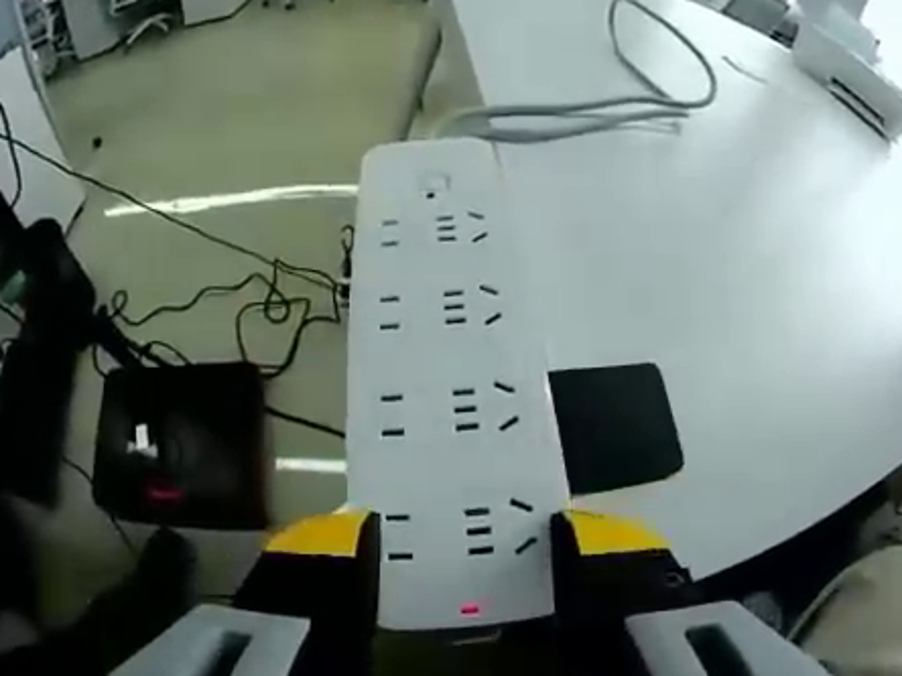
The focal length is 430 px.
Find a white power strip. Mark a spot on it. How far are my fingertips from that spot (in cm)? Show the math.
Where the fingertips would meet: pixel (450, 481), depth ≈ 12.4 cm
White power strip: pixel (454, 439), depth ≈ 13.7 cm
Forward = object depth − fingertip depth = 13.7 − 12.4 = 1.3 cm
Right of the fingertips ≈ 0.1 cm
Down from the fingertips ≈ -1.0 cm
Distance = √(forward² + right² + down²) = √(1.3² + 0.1² + (-1.0)²) = 1.6 cm
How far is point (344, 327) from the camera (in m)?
1.014
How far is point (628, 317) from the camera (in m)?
0.187
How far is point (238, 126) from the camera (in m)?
1.444
